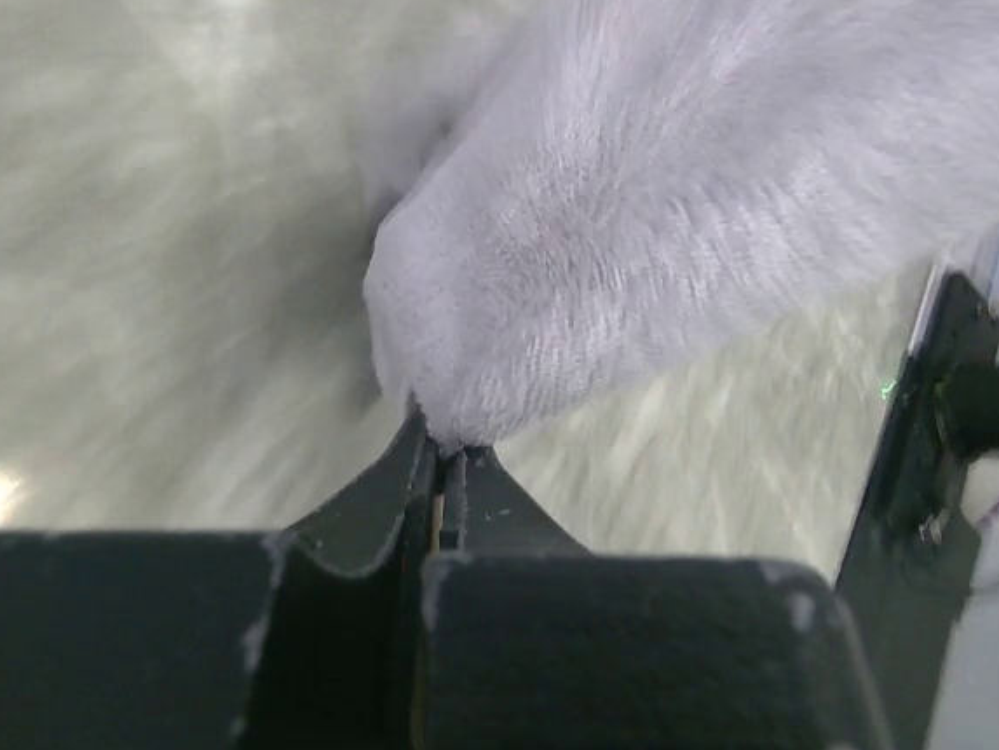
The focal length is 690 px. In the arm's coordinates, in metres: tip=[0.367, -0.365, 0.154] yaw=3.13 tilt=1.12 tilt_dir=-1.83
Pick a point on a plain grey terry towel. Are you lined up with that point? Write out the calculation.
Plain grey terry towel: pixel (572, 147)
Spot straight below the gripper: (451, 420)
Offset right in the picture ≈ 0.015 m
Offset up in the picture ≈ 0.056 m
Picture right, in the arm's axes = (cos(yaw), sin(yaw)) = (cos(3.13), sin(3.13)) = (-1.000, 0.012)
Picture up, in the arm's axes = (-sin(yaw), cos(yaw)) = (-0.012, -1.000)
Move = offset right · picture right + offset up · picture up = 0.015 · (-1.000, 0.012) + 0.056 · (-0.012, -1.000) = (-0.016, -0.056) m
Target = tip + move = (0.367, -0.365) + (-0.016, -0.056) = (0.351, -0.421) m
Length of the move = √((-0.016)² + (-0.056)²) = 0.058 m
Lined up (within 0.02 m)? 0.058 ≥ 0.02, so no
